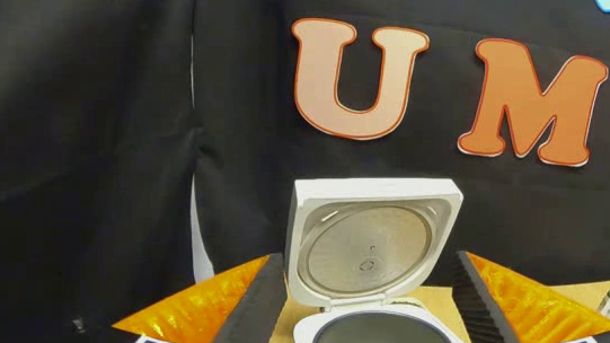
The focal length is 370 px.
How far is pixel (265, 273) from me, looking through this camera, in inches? Looks like 5.8 in.
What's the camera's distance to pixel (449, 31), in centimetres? Around 69.8 cm.
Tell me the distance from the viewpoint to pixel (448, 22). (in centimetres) I'd say 69.2 cm.
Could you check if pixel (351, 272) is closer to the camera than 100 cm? Yes
